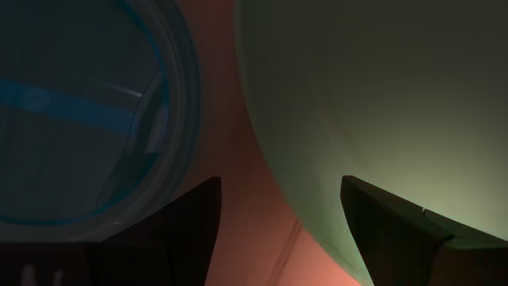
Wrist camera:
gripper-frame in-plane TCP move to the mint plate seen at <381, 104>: Right 6 cm, up 3 cm
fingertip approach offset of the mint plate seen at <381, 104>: 4 cm
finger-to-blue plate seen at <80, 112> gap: 10 cm
